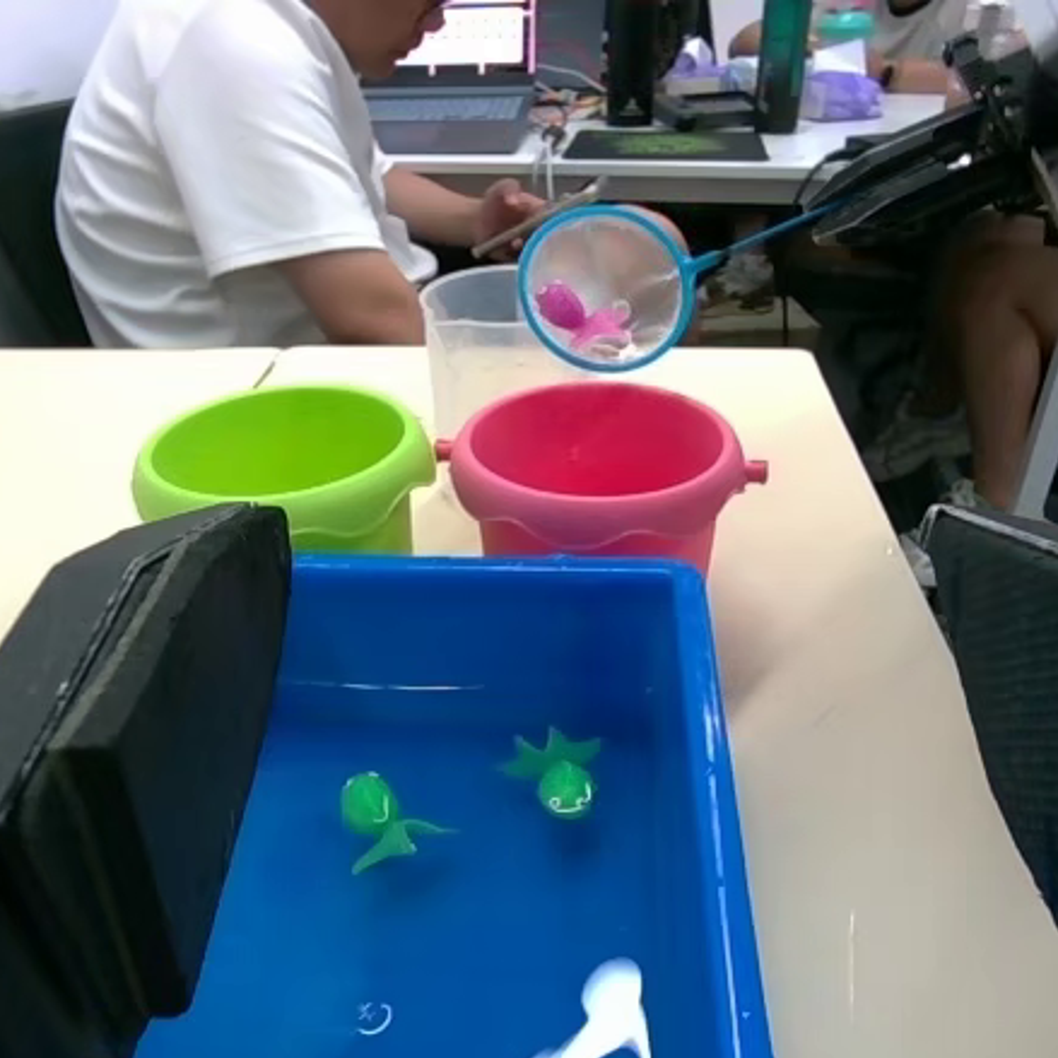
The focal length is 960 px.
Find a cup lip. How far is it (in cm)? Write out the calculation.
Pixel: (415, 468)
Endpoints: (152, 434), (431, 473)
Size in the image = √((431 − 152)² + (473 − 434)²) = 282 px
Physical size ≈ 11.9 cm
Depth = focal length × physical size ÷ size in the image = 960 × 11.9 ÷ 282 = 40.5 cm
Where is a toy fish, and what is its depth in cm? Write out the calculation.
Pixel: (367, 806)
Endpoints: (372, 771), (404, 855)
Size in the image = √((404 − 372)² + (855 − 771)²) = 90 px
Physical size ≈ 2.9 cm
Depth = focal length × physical size ÷ size in the image = 960 × 2.9 ÷ 90 = 30.9 cm
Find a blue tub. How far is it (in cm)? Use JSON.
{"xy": [406, 982], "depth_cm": 27.0}
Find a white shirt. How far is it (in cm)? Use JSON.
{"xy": [222, 157], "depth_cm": 85.2}
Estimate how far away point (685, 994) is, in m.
0.23
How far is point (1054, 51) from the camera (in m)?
0.33
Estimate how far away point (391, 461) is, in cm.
36.4
